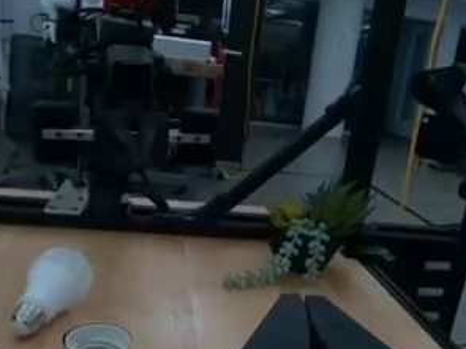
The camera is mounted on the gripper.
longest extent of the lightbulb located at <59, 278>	7.3 cm
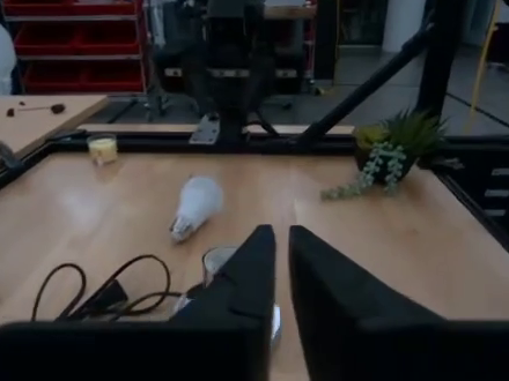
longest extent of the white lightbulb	7.2 cm
